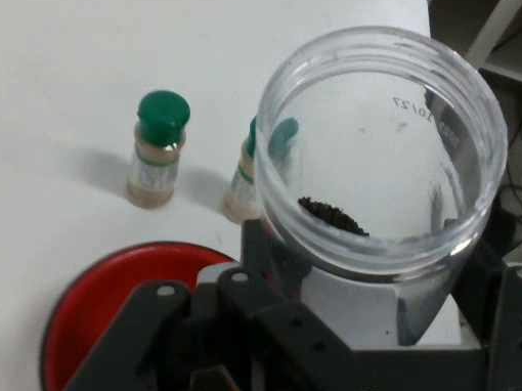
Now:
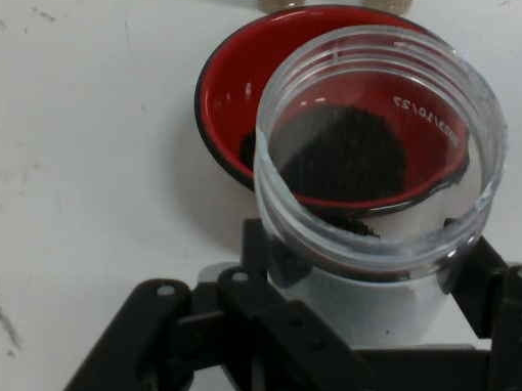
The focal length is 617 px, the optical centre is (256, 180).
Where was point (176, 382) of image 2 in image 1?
on the gripper
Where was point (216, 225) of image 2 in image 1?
out of view
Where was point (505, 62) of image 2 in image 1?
hidden
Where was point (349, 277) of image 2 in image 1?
moved
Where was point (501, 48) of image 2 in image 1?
hidden
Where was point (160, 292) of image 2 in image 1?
on the gripper
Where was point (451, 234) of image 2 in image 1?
moved
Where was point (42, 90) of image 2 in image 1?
out of view
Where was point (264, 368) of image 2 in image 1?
on the gripper
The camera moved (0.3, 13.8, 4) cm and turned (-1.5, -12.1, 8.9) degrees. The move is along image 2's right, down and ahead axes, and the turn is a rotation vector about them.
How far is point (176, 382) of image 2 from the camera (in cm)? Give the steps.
In image 1: it moves with the camera, so can't triangulate
Depth: about 14.0 cm
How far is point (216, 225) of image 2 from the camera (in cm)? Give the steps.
In image 1: out of view, so can't triangulate
Depth: about 35.3 cm
